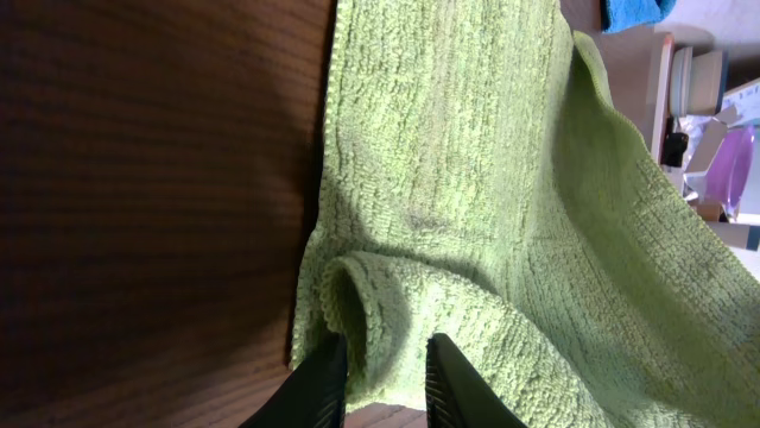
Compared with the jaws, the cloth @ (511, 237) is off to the right.
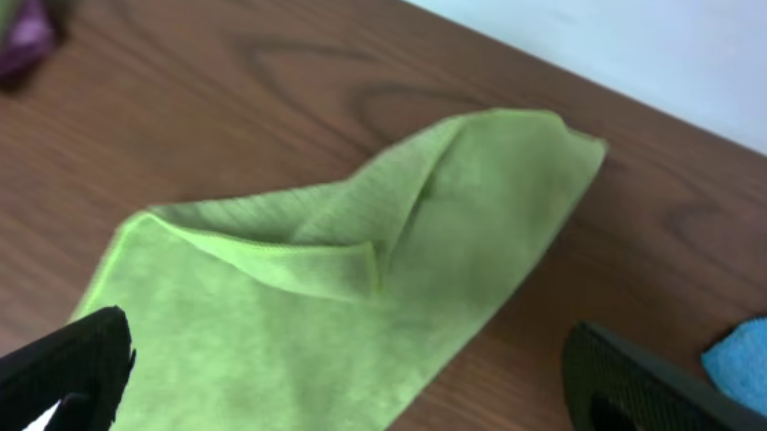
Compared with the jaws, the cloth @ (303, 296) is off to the left.
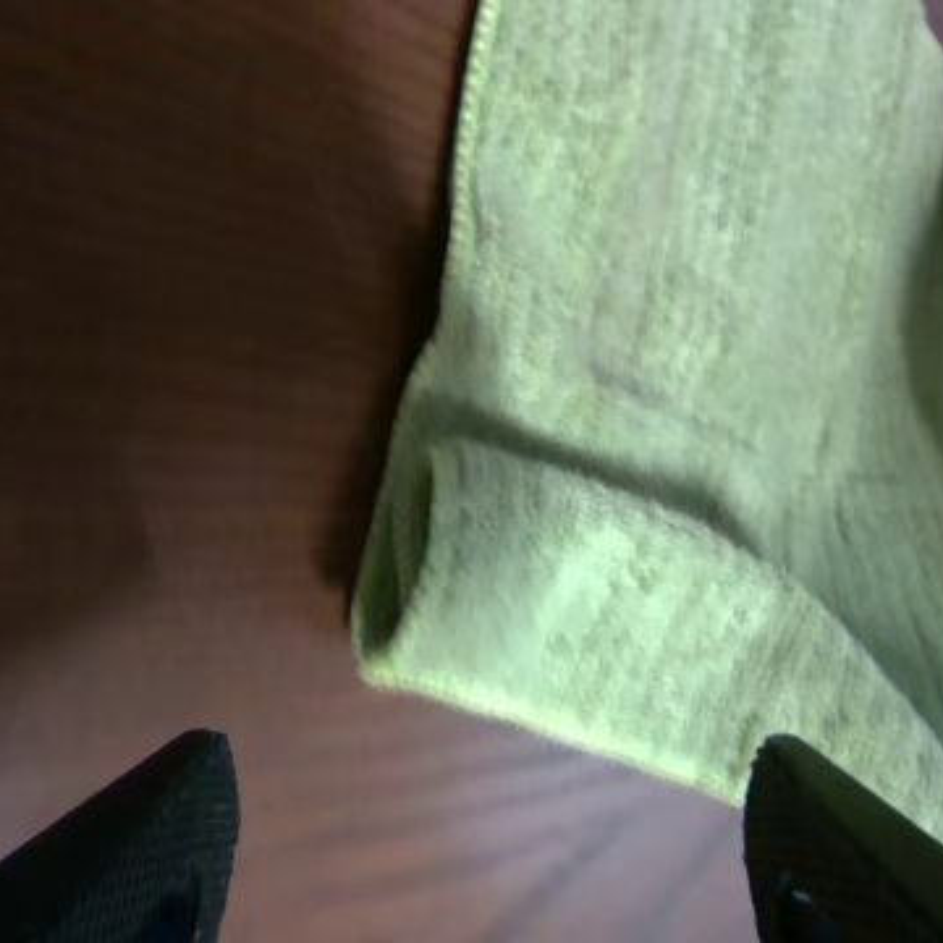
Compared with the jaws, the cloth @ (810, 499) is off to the right.
